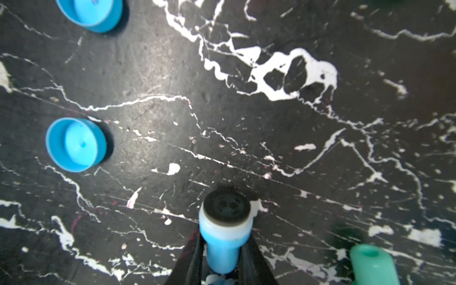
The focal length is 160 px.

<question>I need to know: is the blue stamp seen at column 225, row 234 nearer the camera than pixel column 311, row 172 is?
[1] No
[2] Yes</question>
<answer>2</answer>
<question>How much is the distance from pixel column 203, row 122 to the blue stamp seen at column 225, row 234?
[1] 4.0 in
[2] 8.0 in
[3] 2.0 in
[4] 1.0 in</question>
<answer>3</answer>
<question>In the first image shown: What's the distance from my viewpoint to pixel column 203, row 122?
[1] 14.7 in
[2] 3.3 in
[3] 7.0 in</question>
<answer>2</answer>
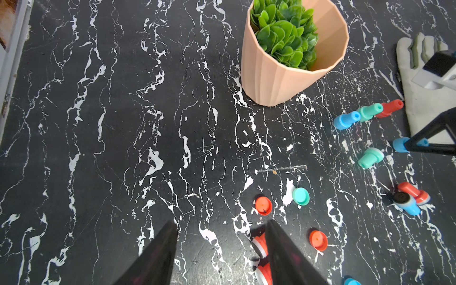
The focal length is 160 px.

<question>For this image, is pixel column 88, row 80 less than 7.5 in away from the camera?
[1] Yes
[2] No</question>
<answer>2</answer>
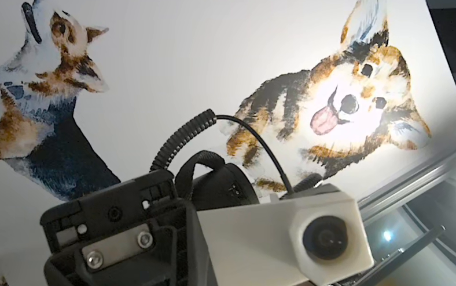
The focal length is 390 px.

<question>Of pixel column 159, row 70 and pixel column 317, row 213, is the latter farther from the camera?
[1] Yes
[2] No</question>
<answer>2</answer>
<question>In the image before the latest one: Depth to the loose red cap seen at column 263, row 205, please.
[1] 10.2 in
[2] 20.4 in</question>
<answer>1</answer>
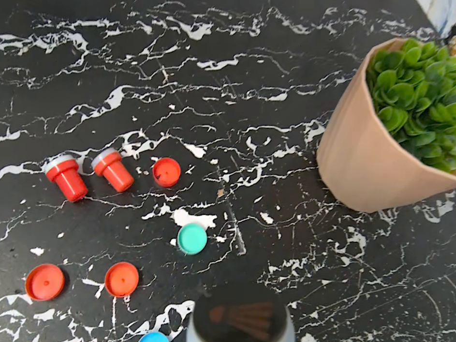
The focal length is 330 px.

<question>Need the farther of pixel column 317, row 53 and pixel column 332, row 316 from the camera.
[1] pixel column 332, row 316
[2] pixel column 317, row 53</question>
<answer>2</answer>
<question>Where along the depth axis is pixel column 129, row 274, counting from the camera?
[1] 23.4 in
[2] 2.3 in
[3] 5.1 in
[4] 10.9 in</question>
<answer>4</answer>
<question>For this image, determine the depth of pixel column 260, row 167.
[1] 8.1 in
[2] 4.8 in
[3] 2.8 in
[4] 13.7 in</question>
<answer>4</answer>
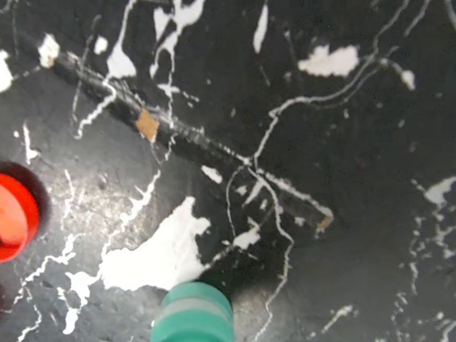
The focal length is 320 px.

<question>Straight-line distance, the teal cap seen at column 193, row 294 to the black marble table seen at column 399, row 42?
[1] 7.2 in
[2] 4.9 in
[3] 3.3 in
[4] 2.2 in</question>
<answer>3</answer>
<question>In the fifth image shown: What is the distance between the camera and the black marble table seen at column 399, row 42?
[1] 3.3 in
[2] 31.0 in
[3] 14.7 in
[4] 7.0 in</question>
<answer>1</answer>
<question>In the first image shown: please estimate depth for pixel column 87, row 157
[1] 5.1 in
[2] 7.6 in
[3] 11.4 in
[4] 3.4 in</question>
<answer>4</answer>
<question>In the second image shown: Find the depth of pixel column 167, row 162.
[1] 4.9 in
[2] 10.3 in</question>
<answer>2</answer>
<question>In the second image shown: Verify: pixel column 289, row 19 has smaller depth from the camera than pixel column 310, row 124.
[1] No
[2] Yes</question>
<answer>2</answer>
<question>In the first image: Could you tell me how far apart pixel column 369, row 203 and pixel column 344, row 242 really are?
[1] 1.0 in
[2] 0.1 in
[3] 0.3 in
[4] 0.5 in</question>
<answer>1</answer>
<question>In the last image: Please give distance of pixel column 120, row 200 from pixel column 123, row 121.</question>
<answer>0.8 in</answer>
